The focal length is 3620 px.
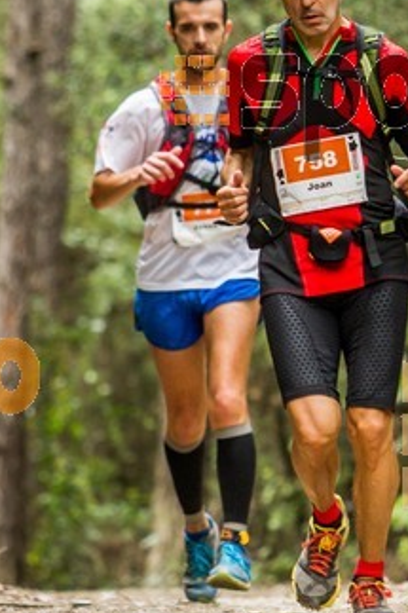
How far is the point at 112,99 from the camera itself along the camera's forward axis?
36.2 m

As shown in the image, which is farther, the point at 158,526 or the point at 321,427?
the point at 158,526

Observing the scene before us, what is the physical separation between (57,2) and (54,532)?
26.5 feet

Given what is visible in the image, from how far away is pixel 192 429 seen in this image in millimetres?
17018

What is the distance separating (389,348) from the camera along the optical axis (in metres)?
13.6

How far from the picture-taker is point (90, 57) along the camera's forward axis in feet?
129

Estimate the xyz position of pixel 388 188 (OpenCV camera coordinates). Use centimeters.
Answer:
(69, -44, 1359)

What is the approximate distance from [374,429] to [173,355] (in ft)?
9.87

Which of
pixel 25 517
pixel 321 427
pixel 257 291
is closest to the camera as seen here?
pixel 321 427

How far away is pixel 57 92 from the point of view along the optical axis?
137ft

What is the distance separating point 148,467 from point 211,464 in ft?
44.2

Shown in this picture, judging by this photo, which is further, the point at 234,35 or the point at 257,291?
the point at 234,35

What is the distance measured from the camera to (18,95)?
117ft

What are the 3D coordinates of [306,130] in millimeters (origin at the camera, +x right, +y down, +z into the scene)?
(382, -658, 13499)

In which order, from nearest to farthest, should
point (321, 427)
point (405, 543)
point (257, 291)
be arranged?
point (321, 427) < point (257, 291) < point (405, 543)

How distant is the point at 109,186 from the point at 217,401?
1.27m

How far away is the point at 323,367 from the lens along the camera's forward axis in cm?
1370

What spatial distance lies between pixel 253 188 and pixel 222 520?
2816 mm

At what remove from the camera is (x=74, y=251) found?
161ft

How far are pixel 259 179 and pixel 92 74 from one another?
78.9 ft

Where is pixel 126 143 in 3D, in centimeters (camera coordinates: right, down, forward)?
(-34, -71, 1575)

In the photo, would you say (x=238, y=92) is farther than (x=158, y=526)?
No

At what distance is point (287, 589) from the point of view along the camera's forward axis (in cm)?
2322
